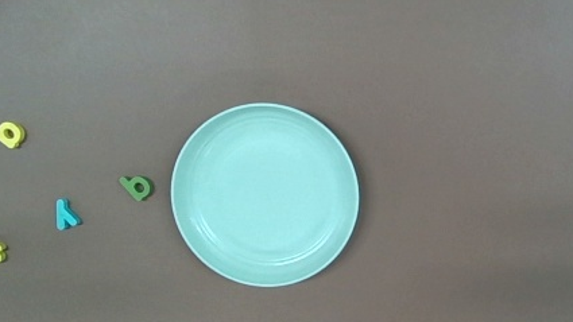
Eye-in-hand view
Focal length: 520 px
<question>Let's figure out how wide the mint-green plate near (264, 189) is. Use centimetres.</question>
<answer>approx. 19.8 centimetres</answer>
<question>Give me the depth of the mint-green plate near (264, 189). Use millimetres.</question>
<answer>approx. 571 millimetres</answer>
